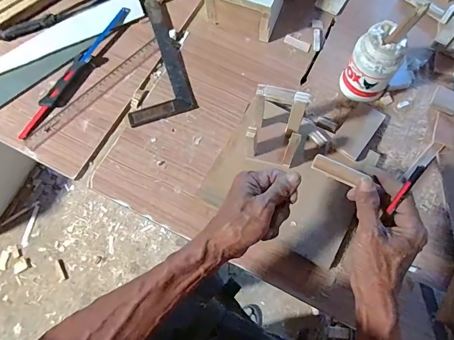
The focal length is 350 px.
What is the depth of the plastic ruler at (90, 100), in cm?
63.9
